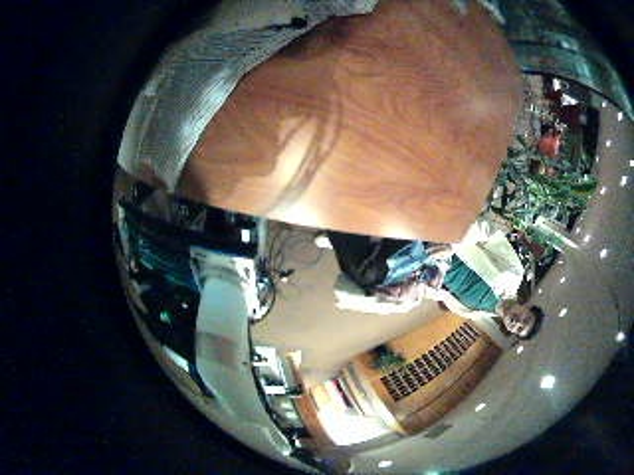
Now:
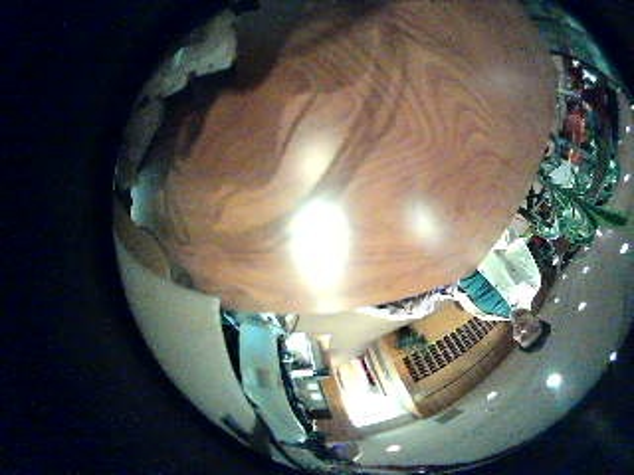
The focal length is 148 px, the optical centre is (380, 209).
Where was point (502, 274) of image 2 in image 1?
[485, 263]
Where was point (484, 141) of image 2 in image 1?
[466, 93]
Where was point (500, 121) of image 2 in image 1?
[475, 87]
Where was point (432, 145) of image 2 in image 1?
[439, 80]
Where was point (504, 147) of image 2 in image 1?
[479, 105]
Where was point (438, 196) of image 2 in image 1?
[442, 114]
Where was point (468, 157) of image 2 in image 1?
[458, 98]
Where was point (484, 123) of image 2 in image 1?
[465, 83]
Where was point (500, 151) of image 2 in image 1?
[477, 106]
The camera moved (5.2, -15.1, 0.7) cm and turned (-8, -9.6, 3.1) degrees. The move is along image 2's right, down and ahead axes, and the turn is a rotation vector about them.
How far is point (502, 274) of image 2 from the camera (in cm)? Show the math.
Match in image 1: (485, 263)
Lens distortion: too large to triangulate
Depth ≈ 54.0 cm
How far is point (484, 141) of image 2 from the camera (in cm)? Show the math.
Match in image 1: (466, 93)
Lens distortion: too large to triangulate
Depth ≈ 12.1 cm
